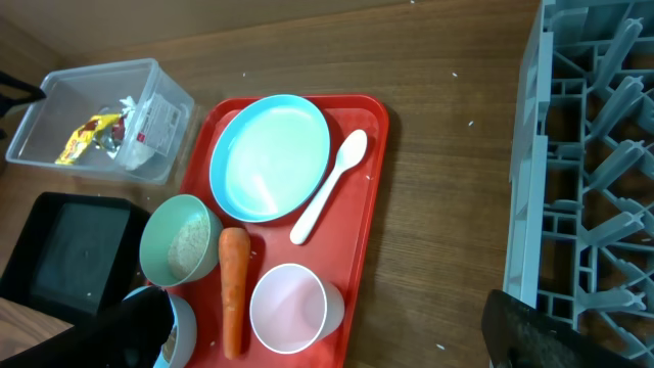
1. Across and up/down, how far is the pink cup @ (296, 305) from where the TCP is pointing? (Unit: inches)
Slide 1.1 inches to the left and 6.9 inches down.
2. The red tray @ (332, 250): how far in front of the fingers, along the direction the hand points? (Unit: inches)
Around 9.7 inches to go.
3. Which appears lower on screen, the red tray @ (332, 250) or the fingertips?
The fingertips are lower in the shot.
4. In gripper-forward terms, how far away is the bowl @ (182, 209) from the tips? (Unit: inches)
Something like 13.5 inches.
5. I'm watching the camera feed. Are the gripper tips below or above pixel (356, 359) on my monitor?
In the camera image, the gripper tips are above pixel (356, 359).
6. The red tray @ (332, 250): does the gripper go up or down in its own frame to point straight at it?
In the gripper frame, the vertical direction toward the red tray @ (332, 250) is down.
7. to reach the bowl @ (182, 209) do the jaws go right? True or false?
false
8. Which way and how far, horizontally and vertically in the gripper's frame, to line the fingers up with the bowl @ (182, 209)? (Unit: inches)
To line the gripper up with the bowl @ (182, 209) in its own frame, it should move 8.1 inches to the left and 6.3 inches down.
